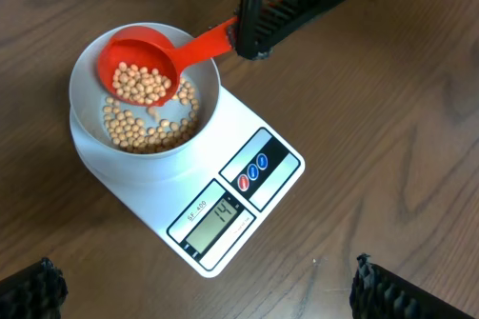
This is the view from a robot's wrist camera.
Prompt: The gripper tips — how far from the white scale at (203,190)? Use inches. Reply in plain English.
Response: About 7.7 in straight-line.

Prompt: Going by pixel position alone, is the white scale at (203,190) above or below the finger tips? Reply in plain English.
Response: In the image, the white scale at (203,190) is above the finger tips.

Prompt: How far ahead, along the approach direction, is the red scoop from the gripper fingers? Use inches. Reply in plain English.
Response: That'd be 7.5 in.

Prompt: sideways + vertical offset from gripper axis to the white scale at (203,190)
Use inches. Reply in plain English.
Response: It's 0.2 in to the left and 2.8 in down in the gripper's frame.

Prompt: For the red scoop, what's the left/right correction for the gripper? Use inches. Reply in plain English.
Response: Maybe 2.1 in to the left.

